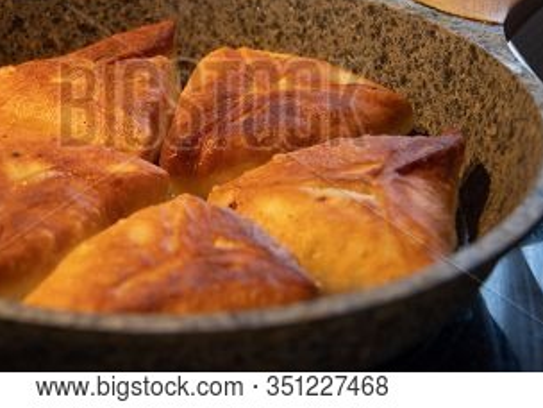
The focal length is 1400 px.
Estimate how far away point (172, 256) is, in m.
0.493
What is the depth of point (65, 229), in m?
0.529
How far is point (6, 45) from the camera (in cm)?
66.4
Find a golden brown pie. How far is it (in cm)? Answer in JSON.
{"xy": [175, 267], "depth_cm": 48.7}
